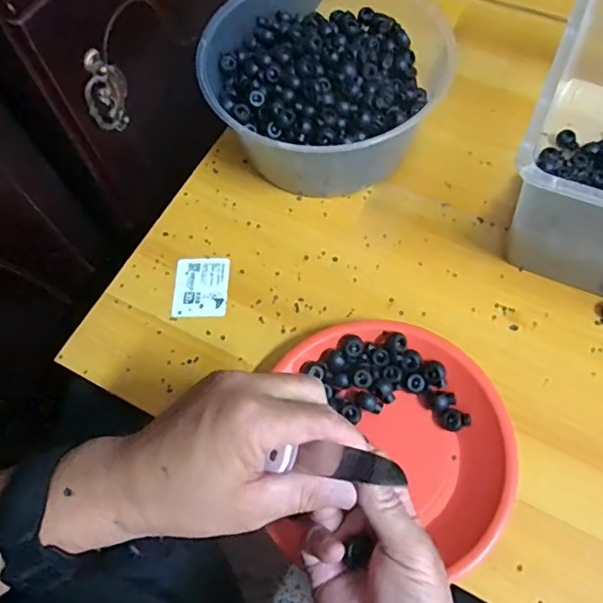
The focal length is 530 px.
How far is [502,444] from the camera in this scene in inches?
15.64

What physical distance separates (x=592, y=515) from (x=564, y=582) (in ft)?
0.170

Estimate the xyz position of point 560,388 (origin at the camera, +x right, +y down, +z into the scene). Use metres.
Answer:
(0.210, 0.071, 0.435)

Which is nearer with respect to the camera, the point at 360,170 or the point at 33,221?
the point at 360,170

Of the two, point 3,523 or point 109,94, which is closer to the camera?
point 3,523

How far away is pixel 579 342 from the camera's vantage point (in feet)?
1.477

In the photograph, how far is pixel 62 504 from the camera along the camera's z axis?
0.904 feet

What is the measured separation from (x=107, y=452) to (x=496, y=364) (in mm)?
310

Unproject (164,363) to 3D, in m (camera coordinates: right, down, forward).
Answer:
(-0.119, 0.054, 0.467)

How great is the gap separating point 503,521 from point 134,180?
0.524 m

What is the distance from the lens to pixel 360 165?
0.481 m

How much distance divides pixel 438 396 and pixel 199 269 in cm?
24.3

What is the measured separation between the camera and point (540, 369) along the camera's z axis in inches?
17.44

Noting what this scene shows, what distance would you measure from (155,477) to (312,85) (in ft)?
1.161

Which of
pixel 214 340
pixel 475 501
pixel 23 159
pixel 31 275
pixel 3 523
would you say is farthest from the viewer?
pixel 31 275

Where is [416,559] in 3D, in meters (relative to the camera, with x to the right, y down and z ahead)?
(0.063, 0.141, 0.294)

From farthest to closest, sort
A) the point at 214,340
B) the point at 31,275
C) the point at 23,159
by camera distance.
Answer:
the point at 31,275 → the point at 23,159 → the point at 214,340

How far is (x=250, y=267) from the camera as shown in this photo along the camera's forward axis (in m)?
0.501

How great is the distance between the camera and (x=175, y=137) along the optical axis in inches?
26.10

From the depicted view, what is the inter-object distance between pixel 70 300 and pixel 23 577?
40.1 cm

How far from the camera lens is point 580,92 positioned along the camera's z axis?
1.804 feet

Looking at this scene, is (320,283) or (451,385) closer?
(451,385)

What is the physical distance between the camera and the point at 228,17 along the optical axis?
50.2 centimetres
